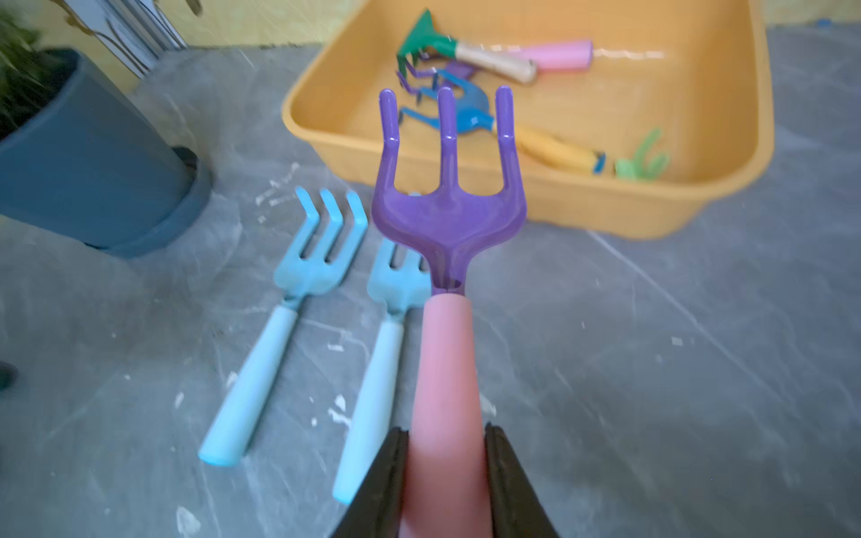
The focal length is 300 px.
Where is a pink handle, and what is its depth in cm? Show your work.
Position in the image: (557, 57)
Edge pixels: (514, 55), (592, 55)
Apparent span = 592 - 514 = 78 px
True span ~ 7.9 cm
Distance = focal length * true span / apparent span = 300 * 7.9 / 78 = 30.4 cm
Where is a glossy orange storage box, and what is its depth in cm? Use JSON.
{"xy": [697, 90], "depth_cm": 28.4}
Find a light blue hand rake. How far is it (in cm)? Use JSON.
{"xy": [306, 277], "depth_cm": 26.9}
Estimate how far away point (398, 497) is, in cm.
6.3
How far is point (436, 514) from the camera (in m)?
0.063
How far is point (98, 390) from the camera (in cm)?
25.4
